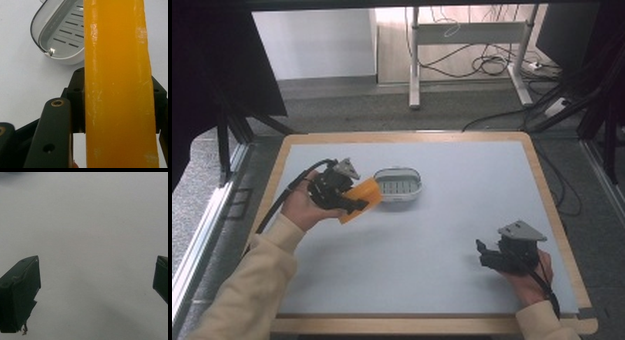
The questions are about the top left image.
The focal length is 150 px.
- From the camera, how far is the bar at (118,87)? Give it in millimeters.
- 73 millimeters.
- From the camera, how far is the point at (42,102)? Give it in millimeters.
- 238 millimeters.
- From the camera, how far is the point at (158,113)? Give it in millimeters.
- 78 millimeters.
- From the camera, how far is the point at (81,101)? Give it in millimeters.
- 84 millimeters.
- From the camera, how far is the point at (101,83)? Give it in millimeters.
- 74 millimeters.
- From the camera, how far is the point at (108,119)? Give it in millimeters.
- 71 millimeters.
